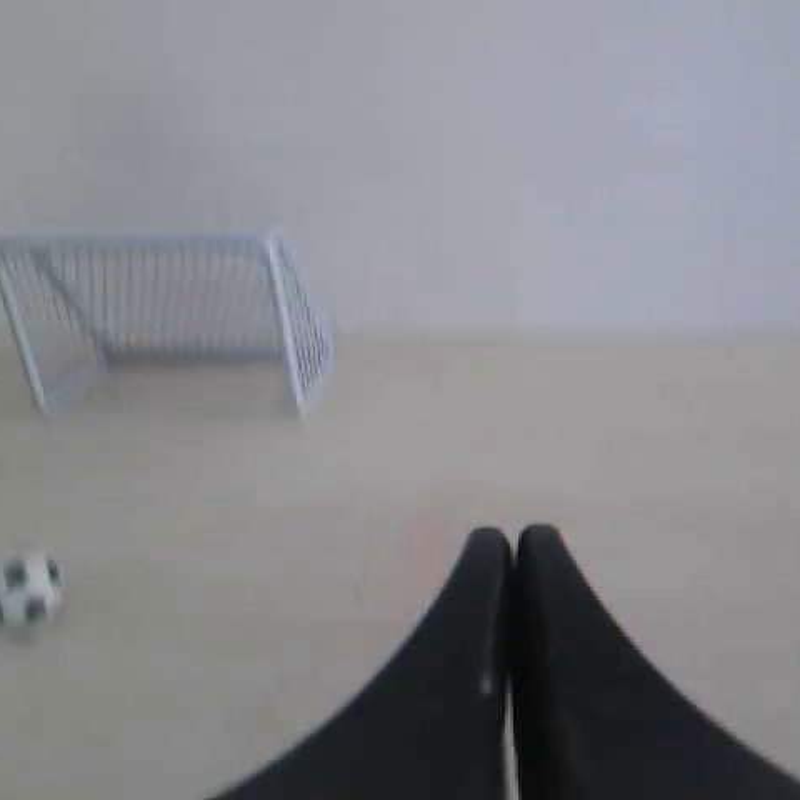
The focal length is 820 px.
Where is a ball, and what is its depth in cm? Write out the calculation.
Location: (24, 590)
Edge pixels: (25, 550), (25, 627)
Apparent span = 627 - 550 = 77 px
True span: about 4.1 cm
Depth = focal length * true span / apparent span = 820 * 4.1 / 77 = 43.7 cm
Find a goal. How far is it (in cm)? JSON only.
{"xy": [165, 319], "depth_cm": 68.5}
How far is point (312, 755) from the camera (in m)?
0.064
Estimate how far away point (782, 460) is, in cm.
53.1
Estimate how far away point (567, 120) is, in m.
0.616
